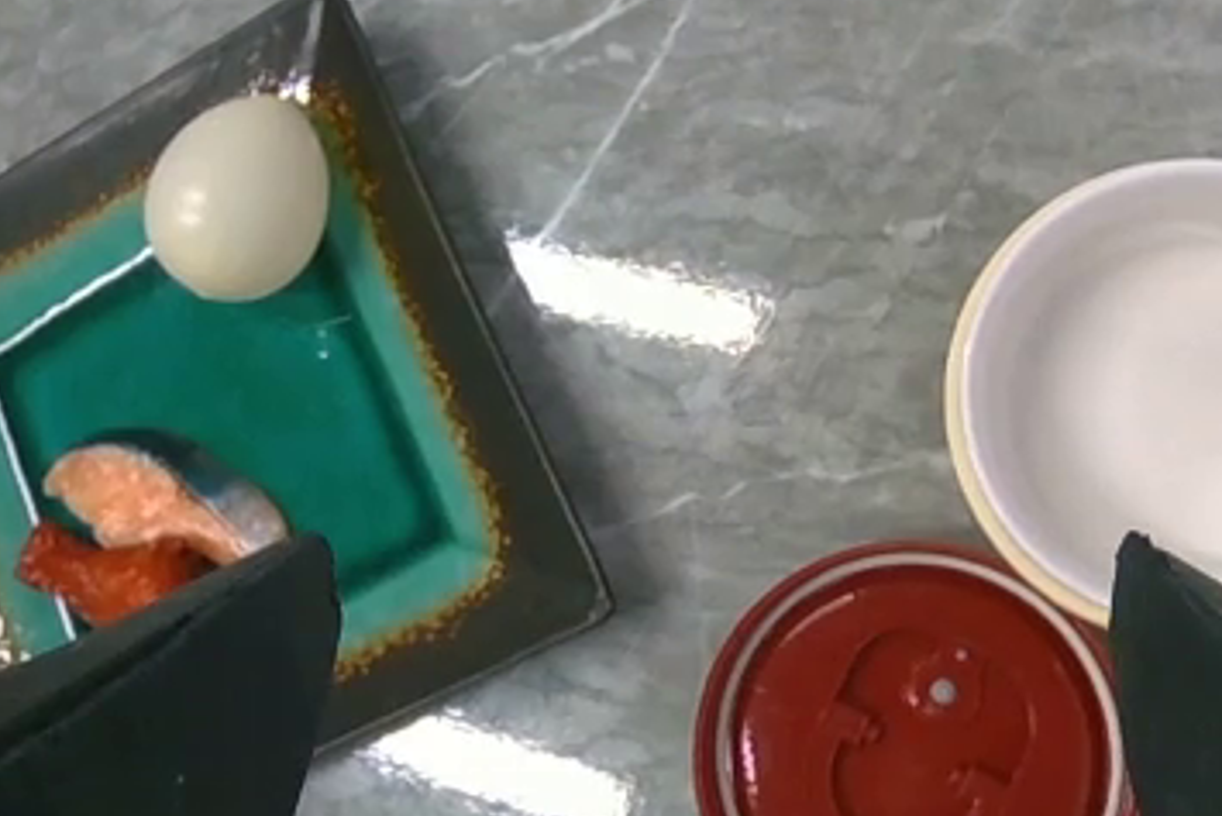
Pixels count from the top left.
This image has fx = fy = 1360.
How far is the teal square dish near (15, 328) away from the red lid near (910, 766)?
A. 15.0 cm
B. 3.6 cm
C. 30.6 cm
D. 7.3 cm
C
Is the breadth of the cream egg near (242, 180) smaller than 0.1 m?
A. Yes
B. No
A
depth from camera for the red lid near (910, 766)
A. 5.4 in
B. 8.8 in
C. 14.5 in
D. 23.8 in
C
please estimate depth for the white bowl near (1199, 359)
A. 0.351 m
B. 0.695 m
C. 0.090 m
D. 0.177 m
A
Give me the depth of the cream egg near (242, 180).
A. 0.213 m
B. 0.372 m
B
